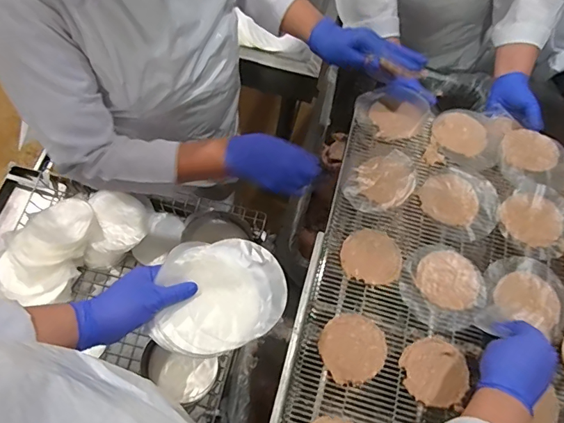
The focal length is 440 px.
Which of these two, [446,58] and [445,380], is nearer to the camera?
[445,380]

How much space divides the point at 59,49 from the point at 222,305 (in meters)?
0.38

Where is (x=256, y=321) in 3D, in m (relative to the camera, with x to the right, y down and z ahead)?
(-0.031, 0.130, 0.511)

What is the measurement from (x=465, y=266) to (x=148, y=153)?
0.50 meters

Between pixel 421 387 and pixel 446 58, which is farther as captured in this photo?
pixel 446 58

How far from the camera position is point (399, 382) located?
1.913 feet

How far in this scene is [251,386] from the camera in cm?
76.6

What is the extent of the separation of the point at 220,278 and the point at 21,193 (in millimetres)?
697

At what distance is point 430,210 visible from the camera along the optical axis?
70.6 cm

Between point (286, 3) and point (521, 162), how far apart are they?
0.48 meters

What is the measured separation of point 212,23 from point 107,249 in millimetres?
492

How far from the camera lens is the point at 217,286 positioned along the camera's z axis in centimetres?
52.4

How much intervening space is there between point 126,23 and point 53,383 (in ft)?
1.61

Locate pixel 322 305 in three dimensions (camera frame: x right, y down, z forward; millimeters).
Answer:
(57, 135, 631)

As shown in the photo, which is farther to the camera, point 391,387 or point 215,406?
point 215,406

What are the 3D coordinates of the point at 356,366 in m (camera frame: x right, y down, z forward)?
(0.098, 0.205, 0.580)

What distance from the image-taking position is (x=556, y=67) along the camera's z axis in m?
0.92

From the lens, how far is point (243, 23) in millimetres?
1081

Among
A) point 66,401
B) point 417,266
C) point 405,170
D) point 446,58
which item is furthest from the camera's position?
point 446,58

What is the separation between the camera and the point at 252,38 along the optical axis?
107.6cm

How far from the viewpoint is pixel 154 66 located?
0.61 m

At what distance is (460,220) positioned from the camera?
70.4cm

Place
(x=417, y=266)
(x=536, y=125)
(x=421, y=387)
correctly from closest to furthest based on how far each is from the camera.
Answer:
(x=421, y=387) → (x=417, y=266) → (x=536, y=125)
